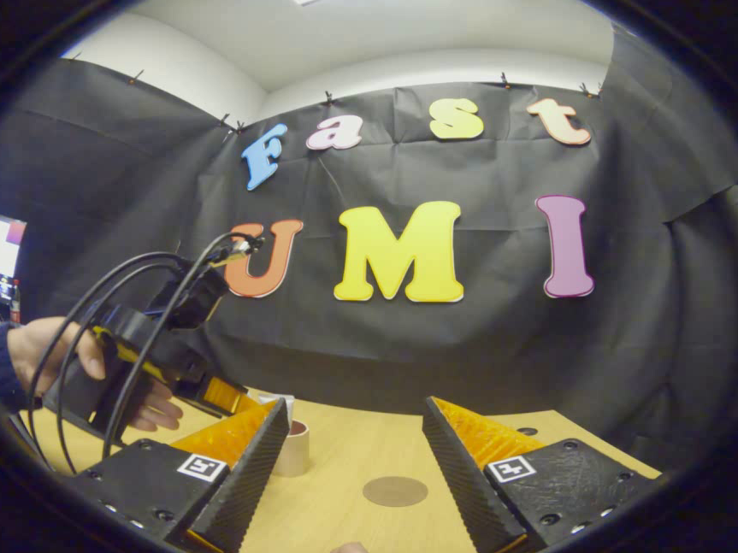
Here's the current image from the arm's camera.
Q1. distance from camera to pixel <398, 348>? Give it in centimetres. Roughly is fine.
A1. 48 cm

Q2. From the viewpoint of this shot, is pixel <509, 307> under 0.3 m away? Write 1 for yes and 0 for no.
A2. 0

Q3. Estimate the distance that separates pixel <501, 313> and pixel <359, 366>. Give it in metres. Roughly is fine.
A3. 0.29 m

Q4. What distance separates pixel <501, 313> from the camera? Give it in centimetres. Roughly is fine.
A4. 44 cm

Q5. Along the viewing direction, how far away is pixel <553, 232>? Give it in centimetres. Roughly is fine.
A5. 42 cm

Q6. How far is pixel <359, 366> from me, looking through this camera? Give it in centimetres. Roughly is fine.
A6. 50 cm

